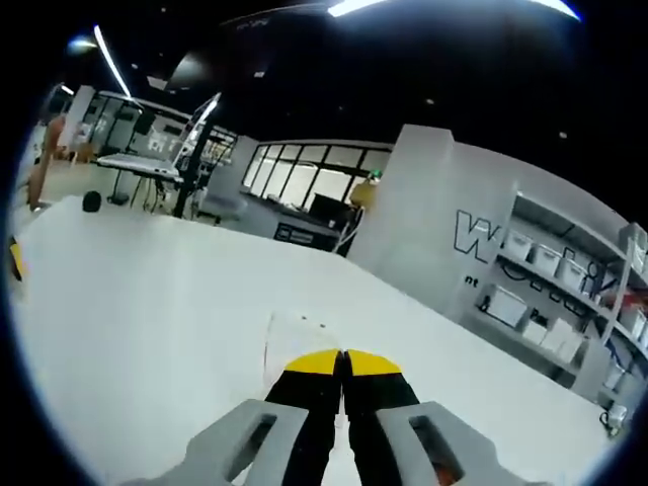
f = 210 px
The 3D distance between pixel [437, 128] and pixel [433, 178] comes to 81.5 cm.
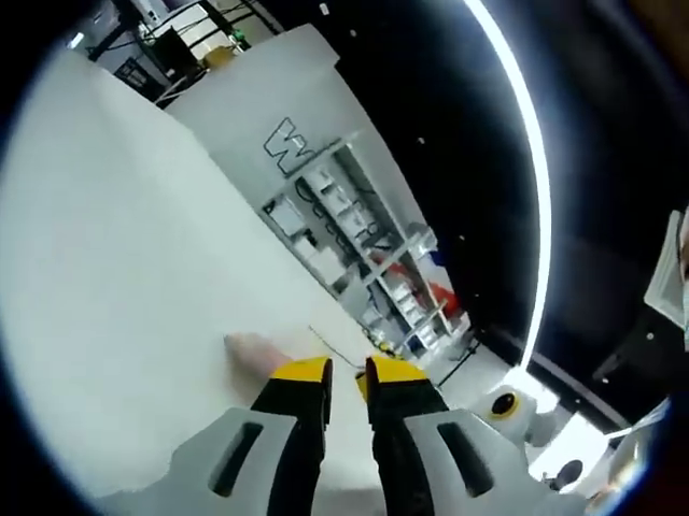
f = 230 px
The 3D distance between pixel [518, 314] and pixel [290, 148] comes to 487.0 cm.
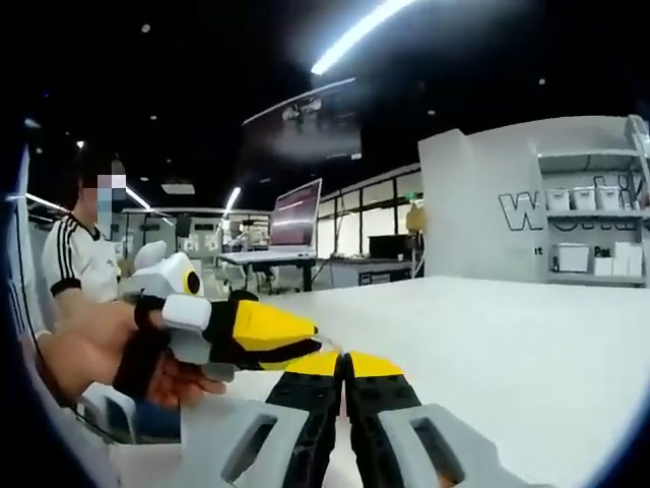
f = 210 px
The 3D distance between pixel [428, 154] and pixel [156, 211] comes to 639.1 cm.
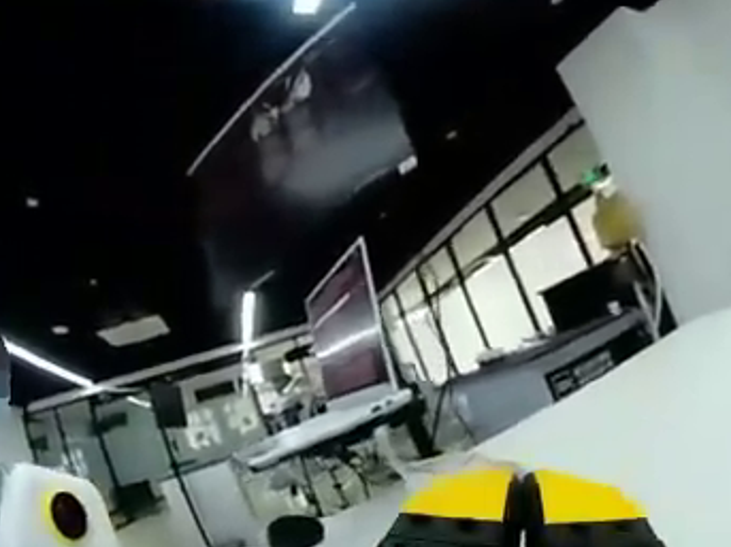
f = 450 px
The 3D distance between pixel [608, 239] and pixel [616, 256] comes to 12.7 cm.
